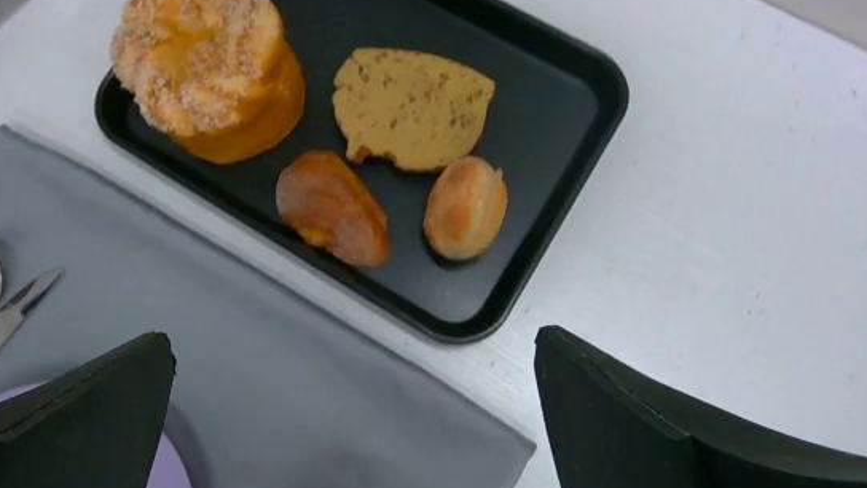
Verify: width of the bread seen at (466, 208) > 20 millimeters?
yes

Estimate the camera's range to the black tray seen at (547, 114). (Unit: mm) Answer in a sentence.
The black tray seen at (547, 114) sits 464 millimeters from the camera.

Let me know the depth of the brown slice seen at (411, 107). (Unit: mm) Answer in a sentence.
Relative to the camera, the brown slice seen at (411, 107) sits at a depth of 447 millimeters.

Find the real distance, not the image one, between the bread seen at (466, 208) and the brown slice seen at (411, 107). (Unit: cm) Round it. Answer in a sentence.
Going straight from the bread seen at (466, 208) to the brown slice seen at (411, 107) covers 10 centimeters.

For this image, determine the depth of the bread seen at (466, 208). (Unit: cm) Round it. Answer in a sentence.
From the viewpoint of this photo, the bread seen at (466, 208) is 40 centimeters away.

